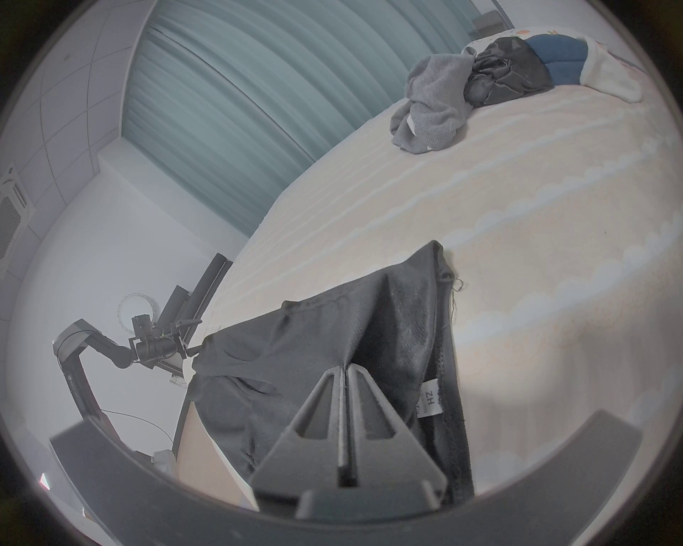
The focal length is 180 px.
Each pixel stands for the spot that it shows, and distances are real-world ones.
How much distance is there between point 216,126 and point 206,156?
42.2 cm

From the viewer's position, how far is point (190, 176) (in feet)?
5.56

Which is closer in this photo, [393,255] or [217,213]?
[393,255]

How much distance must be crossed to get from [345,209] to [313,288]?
0.16 meters

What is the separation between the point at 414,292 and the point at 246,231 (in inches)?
112.52

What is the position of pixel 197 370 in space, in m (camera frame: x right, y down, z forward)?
(-0.355, 0.241, 0.354)

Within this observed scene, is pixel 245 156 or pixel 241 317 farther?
pixel 245 156

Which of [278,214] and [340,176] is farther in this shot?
[278,214]

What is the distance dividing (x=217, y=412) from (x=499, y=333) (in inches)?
14.25

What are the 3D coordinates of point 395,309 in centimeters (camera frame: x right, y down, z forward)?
(3.8, 2.5, 12.4)

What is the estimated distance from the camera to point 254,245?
2.753 feet

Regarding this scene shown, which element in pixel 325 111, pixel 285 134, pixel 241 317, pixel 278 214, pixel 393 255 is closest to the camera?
pixel 393 255

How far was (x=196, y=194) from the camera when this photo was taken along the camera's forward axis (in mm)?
1929

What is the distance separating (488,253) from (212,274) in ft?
8.36

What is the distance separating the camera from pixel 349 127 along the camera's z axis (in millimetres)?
1157

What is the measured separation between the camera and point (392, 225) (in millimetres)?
200

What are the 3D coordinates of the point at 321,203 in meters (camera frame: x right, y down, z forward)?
(-0.047, -0.175, 0.444)

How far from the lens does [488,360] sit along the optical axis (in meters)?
0.08

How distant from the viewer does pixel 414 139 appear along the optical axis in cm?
25.8

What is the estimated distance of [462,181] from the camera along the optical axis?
6.27 inches

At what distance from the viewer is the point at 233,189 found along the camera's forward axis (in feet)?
6.17

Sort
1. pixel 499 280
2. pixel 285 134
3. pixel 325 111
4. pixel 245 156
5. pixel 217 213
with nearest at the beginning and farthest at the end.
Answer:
pixel 499 280, pixel 325 111, pixel 285 134, pixel 245 156, pixel 217 213

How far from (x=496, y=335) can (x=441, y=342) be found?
0.03m
